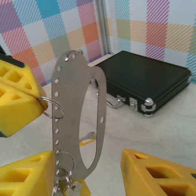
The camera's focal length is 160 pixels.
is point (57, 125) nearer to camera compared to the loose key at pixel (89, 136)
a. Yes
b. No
a. Yes
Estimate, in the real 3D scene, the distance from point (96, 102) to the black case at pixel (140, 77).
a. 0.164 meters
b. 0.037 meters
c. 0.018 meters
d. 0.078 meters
a. 0.164 meters
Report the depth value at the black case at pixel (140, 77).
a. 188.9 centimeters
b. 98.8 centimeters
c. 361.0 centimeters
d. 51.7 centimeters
d. 51.7 centimeters
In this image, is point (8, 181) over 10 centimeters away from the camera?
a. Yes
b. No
b. No
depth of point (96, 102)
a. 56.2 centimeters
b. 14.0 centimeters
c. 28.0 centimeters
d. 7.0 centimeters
a. 56.2 centimeters
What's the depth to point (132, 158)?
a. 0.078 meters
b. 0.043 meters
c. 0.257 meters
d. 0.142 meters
a. 0.078 meters
